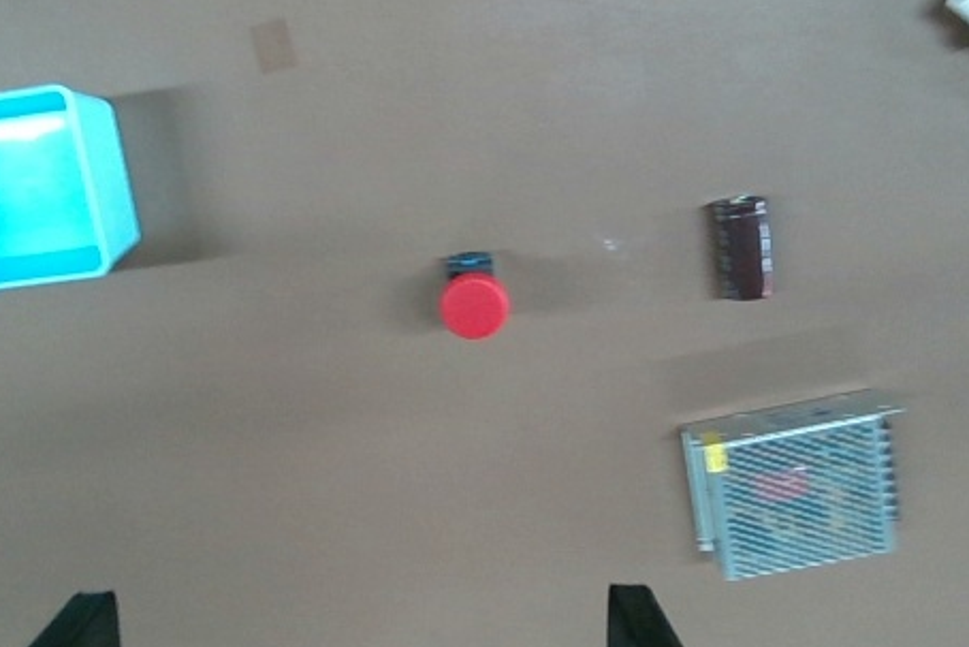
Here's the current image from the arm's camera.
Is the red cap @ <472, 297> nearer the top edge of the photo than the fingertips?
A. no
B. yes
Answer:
B
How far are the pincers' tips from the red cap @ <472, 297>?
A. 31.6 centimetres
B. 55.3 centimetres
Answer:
A
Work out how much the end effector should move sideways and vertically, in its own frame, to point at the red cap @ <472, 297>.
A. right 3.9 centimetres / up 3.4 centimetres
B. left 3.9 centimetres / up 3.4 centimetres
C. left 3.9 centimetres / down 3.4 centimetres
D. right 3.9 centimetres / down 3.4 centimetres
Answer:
A
